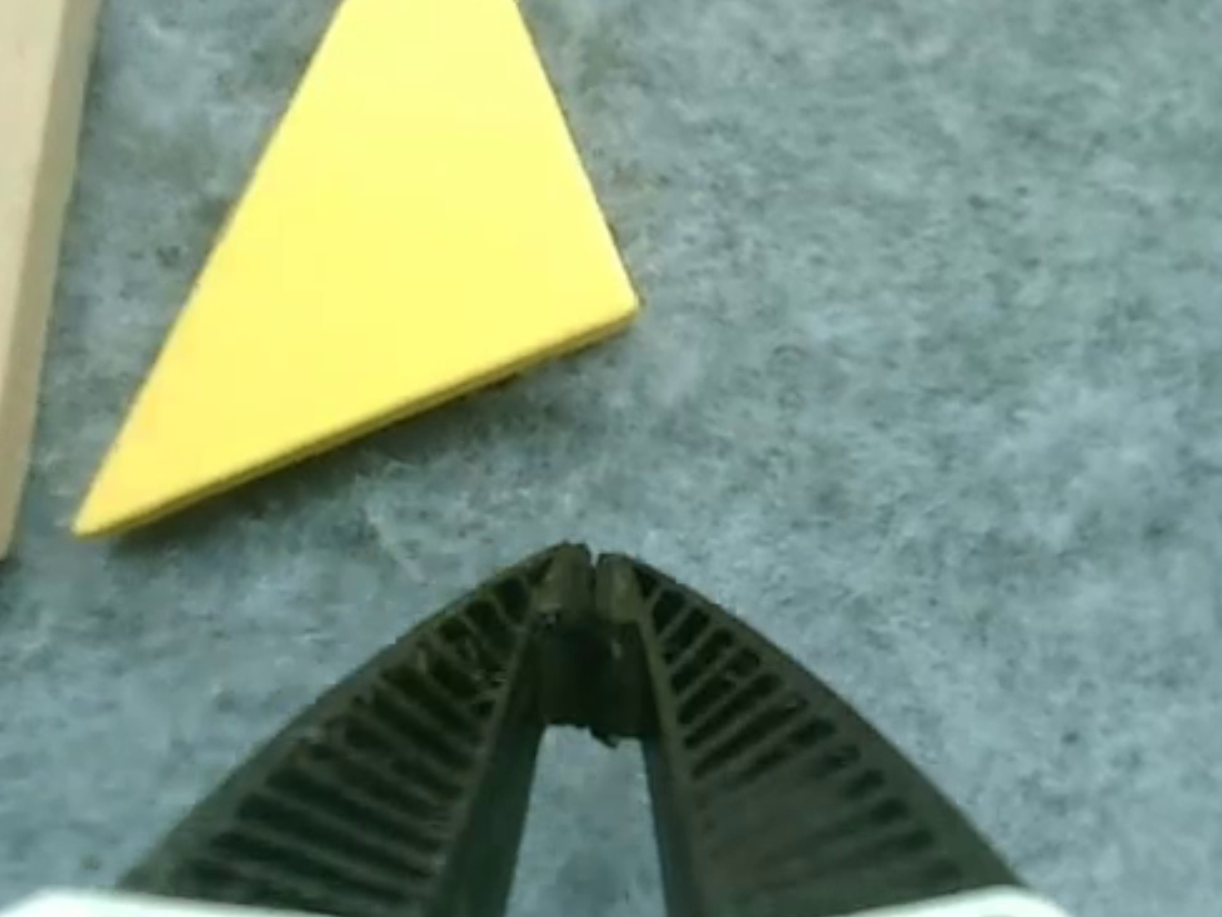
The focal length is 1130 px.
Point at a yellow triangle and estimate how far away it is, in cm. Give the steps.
Location: (416, 249)
Endpoints: (252, 179), (575, 346)
Apparent span = √((575 - 252)² + (346 - 179)²) = 364 px
Physical span ≈ 4.3 cm
Depth = focal length · physical span / apparent span = 1130 · 4.3 / 364 = 13.3 cm
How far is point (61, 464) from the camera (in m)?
0.137
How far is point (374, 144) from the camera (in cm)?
13.7
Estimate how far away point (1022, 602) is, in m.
0.144
